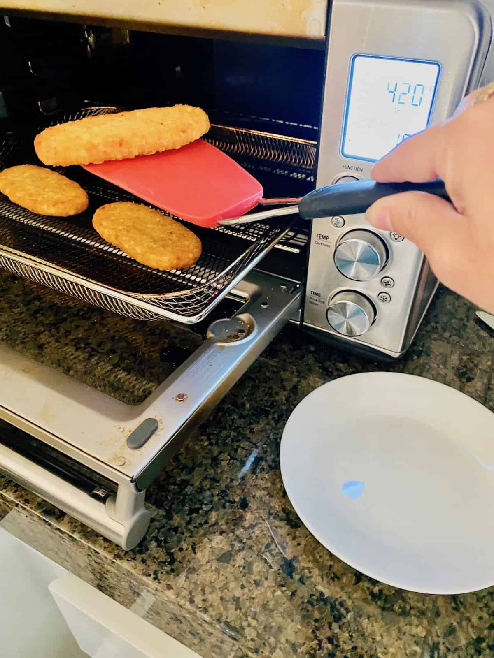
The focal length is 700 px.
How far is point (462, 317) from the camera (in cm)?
49.4
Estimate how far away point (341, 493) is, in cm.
36.3
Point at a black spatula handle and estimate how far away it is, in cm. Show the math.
Location: (359, 197)
Opposite edges: (298, 206), (443, 184)
Span in pixels = √((443 - 298)² + (206 - 184)²) = 147 px
Physical span ≈ 6.7 cm
Depth = focal length × physical span / span in pixels = 700 × 6.7 / 147 = 31.9 cm
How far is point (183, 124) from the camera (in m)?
0.455
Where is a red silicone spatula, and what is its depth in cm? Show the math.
Location: (187, 183)
Opposite edges: (84, 166), (262, 193)
Span in pixels = √((262 - 84)² + (193 - 166)²) = 180 px
Physical span ≈ 11.3 cm
Depth = focal length × physical span / span in pixels = 700 × 11.3 / 180 = 43.9 cm
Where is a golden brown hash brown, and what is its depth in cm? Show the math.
Location: (121, 135)
Opposite edges: (36, 149), (208, 121)
Span in pixels = √((208 - 36)² + (149 - 121)²) = 174 px
Physical span ≈ 11.3 cm
Depth = focal length × physical span / span in pixels = 700 × 11.3 / 174 = 45.5 cm
